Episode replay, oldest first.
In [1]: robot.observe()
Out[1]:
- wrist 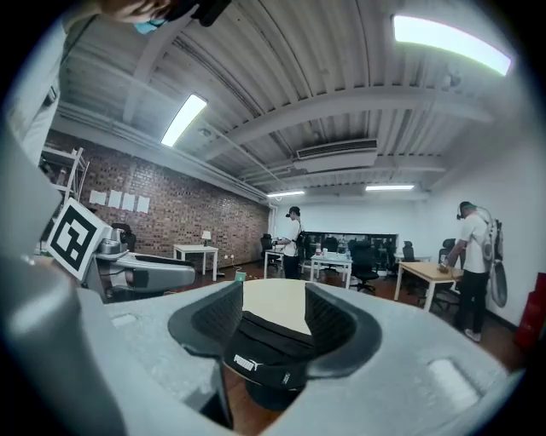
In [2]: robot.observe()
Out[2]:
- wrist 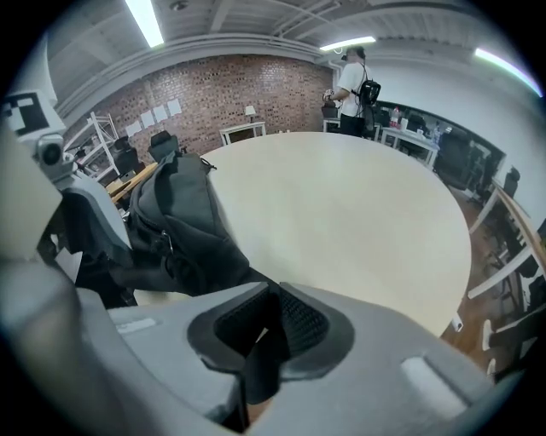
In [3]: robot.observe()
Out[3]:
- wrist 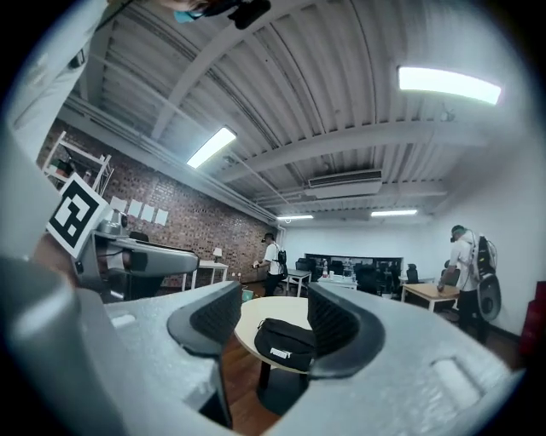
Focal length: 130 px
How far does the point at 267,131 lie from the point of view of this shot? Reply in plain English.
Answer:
Estimated at 1.8 m.
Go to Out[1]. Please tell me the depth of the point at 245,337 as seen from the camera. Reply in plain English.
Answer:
0.4 m or so.
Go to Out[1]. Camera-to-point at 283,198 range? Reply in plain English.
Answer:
Somewhere near 5.0 m.
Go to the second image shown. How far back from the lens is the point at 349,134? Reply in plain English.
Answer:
I'd estimate 1.2 m.
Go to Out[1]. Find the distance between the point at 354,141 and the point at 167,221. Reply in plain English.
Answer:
Close to 3.9 m.
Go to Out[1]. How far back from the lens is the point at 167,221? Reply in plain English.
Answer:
About 2.3 m from the camera.
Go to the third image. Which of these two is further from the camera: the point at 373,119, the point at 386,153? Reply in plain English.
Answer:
The point at 386,153.
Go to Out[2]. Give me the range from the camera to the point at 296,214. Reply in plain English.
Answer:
I'd estimate 0.2 m.
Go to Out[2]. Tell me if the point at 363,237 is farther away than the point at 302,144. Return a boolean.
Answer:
false
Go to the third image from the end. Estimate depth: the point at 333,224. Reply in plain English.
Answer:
It's 4.4 m away.
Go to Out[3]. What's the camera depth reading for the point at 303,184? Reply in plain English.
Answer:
The point at 303,184 sits about 3.1 m away.
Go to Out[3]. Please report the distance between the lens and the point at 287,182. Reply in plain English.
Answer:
It's roughly 3.1 m from the lens.
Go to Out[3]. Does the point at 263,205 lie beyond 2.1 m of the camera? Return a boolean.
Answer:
true
